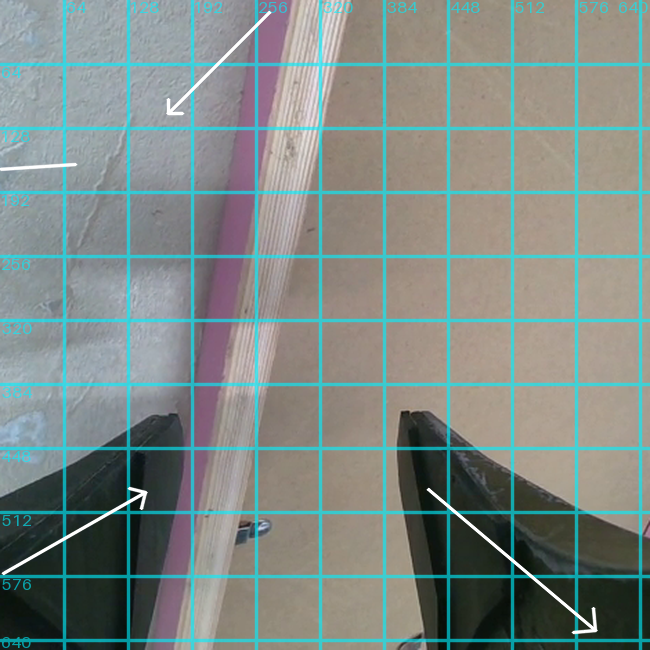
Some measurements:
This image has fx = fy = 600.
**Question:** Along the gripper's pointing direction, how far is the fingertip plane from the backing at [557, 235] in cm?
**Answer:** 10.4

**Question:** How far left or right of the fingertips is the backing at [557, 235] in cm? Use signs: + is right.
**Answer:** 10.2

